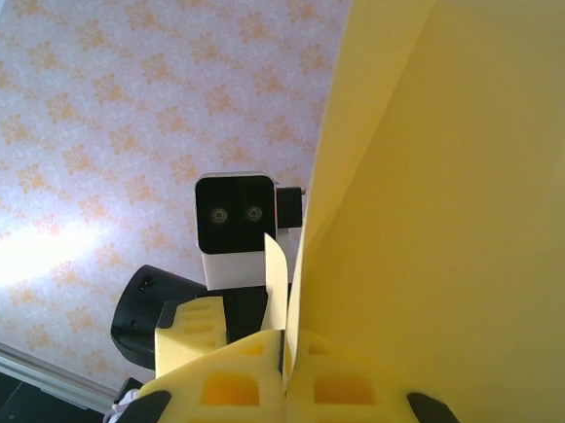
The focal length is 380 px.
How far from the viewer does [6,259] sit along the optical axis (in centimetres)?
71.6

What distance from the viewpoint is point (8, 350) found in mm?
737

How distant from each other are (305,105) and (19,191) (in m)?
0.542

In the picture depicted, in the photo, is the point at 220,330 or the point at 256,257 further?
the point at 256,257

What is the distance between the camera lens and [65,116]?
672 mm

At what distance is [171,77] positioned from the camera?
0.670 metres

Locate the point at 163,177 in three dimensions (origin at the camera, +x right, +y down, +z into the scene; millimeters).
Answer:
(-218, -63, 698)

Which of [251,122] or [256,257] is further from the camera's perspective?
[251,122]

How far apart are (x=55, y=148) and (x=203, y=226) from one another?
0.614 m

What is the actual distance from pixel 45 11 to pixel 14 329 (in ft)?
1.928

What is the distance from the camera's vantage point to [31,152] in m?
0.681

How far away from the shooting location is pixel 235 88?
681 mm

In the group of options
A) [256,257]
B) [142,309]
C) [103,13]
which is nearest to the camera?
[256,257]

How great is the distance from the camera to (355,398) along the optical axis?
0.072 m

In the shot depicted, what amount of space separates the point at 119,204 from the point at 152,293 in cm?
49.5

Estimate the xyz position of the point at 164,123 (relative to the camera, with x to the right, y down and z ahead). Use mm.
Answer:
(-212, -159, 682)

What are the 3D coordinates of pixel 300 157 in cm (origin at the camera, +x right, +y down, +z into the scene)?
(3.4, -10.2, 71.3)

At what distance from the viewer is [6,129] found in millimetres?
673

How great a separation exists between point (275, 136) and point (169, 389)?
2.162ft

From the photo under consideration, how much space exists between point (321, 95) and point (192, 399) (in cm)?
68.6

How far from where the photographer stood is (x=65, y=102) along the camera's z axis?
668 millimetres

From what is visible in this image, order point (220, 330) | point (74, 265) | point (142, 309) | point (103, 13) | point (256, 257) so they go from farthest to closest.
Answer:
point (74, 265) → point (103, 13) → point (142, 309) → point (256, 257) → point (220, 330)

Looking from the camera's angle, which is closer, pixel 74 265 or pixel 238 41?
pixel 238 41
